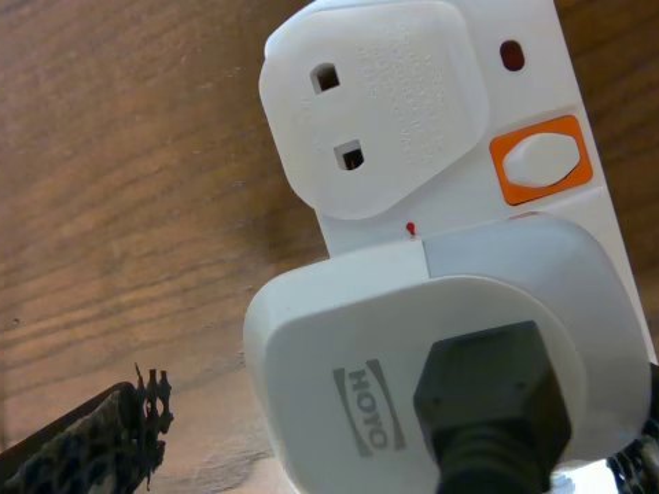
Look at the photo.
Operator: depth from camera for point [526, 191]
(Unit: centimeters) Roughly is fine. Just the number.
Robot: 9
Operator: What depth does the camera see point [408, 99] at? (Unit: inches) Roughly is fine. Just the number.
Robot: 4
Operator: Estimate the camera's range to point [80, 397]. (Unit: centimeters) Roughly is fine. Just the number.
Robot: 17
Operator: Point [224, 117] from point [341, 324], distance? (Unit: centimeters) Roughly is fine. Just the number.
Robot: 9
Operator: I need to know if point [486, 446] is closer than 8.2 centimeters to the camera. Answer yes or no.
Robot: yes
